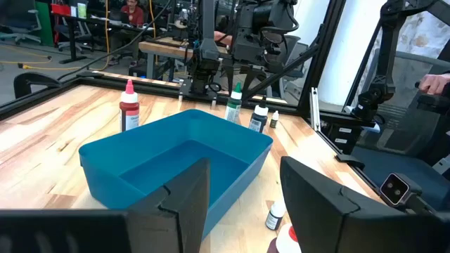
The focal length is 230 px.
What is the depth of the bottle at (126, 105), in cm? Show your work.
Real size ≈ 3.1 cm
Edges: (119, 105), (138, 105)
Apparent size = 138 − 119 = 19 px
Distance from the camera = focal length × real size / apparent size = 230 × 3.1 / 19 = 37.5 cm
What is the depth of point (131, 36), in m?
3.48
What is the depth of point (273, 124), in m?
0.65
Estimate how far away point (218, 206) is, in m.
0.26
